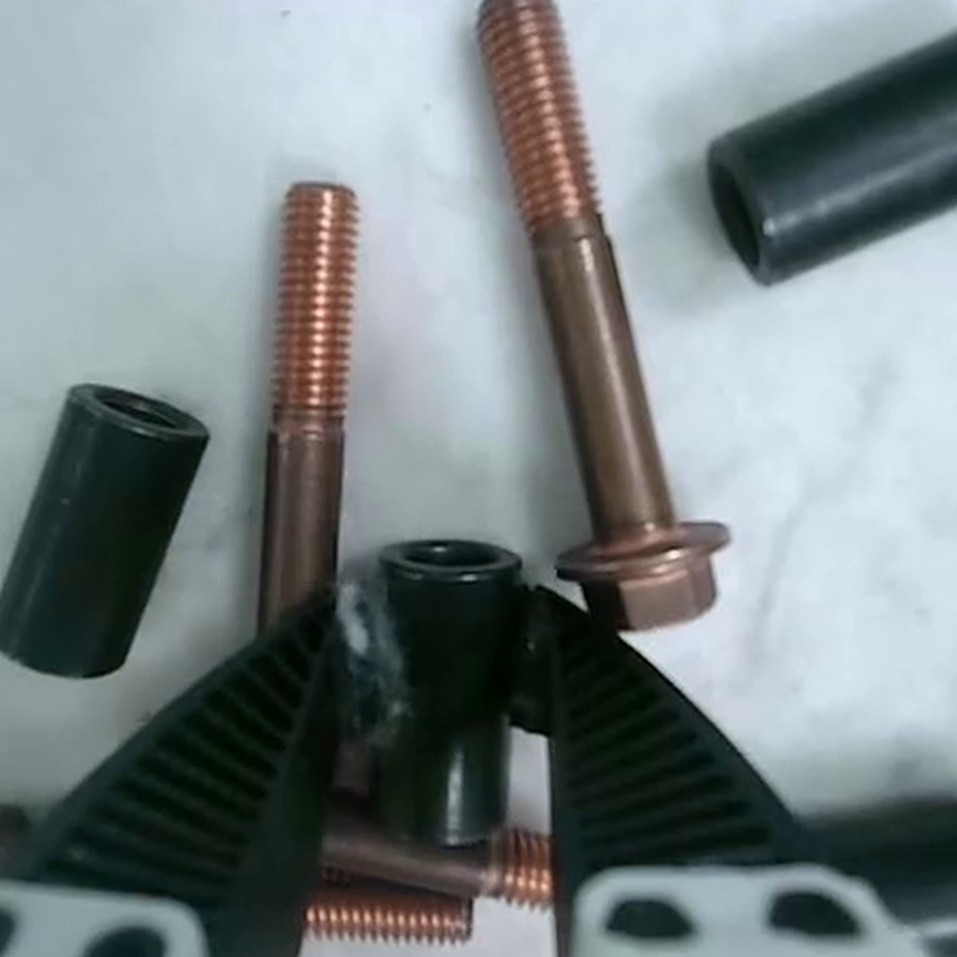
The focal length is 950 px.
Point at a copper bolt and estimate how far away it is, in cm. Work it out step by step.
Position in the image: (644, 574)
Opposite edges: (484, 67), (666, 623)
Apparent span = √((666 - 484)² + (623 - 67)²) = 585 px
True span ≈ 7.5 cm
Depth = focal length · true span / apparent span = 950 · 7.5 / 585 = 12.2 cm
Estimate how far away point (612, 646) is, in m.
0.117
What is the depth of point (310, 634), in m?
0.118
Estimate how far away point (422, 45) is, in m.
0.125
